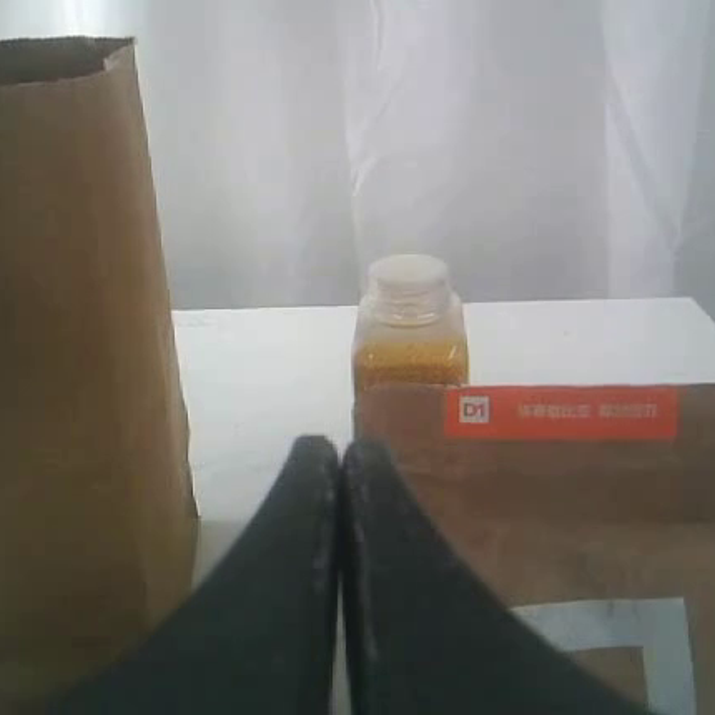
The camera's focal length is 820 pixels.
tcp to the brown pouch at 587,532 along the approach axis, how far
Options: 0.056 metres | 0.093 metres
0.093 metres
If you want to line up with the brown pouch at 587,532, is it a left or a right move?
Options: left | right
right
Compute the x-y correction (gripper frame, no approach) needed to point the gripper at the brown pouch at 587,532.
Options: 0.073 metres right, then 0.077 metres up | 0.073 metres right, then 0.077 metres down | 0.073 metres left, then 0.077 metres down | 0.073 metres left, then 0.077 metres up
0.073 metres right, then 0.077 metres down
